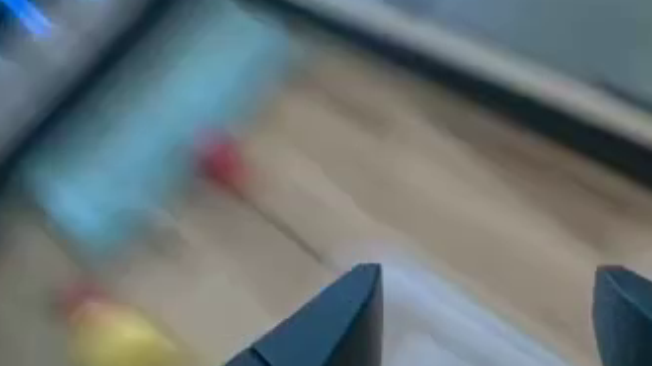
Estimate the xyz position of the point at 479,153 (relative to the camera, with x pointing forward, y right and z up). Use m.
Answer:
(0.402, 0.098, 0.019)

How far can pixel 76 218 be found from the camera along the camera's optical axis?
0.53 metres

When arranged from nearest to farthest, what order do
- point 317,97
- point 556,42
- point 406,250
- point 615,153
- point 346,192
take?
point 615,153, point 406,250, point 346,192, point 317,97, point 556,42

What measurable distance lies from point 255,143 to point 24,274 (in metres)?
0.21

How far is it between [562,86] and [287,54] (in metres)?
0.23

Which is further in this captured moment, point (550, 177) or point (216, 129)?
point (216, 129)

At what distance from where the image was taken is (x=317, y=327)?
3.18 inches

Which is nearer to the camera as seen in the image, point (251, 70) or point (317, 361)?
point (317, 361)

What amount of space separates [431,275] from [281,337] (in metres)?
0.31

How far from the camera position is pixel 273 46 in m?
0.53

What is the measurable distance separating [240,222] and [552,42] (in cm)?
124.4

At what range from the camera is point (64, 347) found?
49.0 cm

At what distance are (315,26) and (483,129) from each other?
0.619ft

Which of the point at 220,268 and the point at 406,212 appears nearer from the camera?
the point at 406,212

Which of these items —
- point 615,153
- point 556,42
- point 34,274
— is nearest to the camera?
point 615,153

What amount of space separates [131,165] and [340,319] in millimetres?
480

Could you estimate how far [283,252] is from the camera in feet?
1.44

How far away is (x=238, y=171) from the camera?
1.622 feet

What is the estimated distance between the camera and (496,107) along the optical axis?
41.0cm

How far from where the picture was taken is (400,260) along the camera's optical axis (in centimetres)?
39.2

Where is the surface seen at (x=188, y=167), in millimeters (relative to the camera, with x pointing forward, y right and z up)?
(521, -102, 12)

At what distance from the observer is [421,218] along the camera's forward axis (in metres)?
0.40

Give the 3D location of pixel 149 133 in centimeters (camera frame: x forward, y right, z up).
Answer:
(54.8, -13.8, 4.0)
